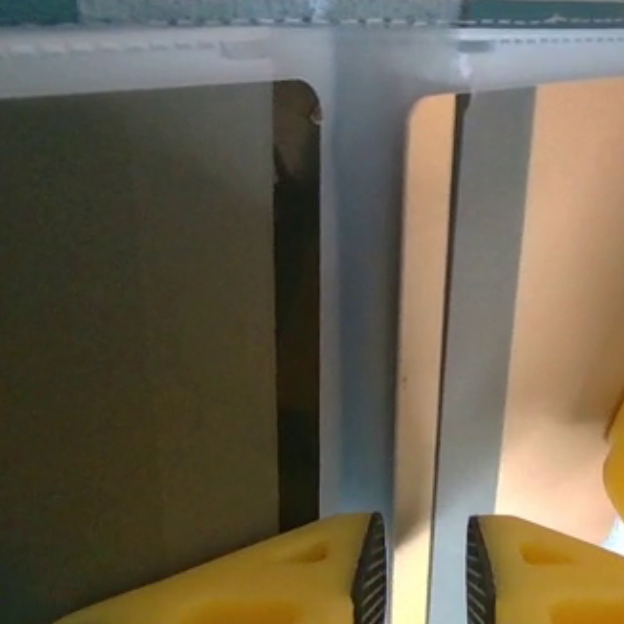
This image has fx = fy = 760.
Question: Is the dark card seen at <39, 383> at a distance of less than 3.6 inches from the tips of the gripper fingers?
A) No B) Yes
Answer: B

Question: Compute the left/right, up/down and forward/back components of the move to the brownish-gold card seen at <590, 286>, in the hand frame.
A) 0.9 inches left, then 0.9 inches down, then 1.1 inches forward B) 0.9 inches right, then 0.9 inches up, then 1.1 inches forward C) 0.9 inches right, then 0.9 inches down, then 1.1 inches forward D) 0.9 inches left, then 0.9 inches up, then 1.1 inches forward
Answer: B

